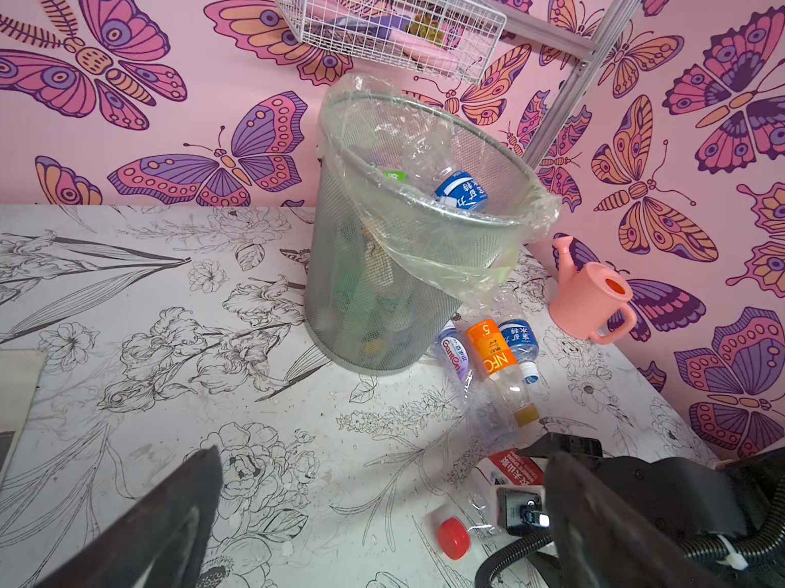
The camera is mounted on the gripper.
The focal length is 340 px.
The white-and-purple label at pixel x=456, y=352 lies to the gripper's right.
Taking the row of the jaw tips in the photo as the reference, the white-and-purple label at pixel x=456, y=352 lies above it.
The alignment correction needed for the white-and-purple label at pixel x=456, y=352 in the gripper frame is 10.8 cm to the right and 23.5 cm down.
